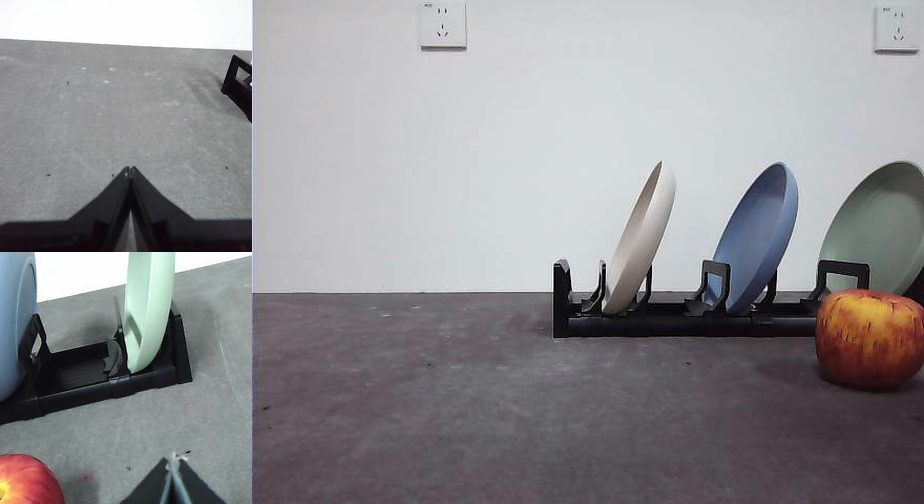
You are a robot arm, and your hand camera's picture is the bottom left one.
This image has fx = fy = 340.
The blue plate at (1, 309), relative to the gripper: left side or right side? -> left
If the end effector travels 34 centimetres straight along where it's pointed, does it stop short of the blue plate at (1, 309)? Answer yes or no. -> No.
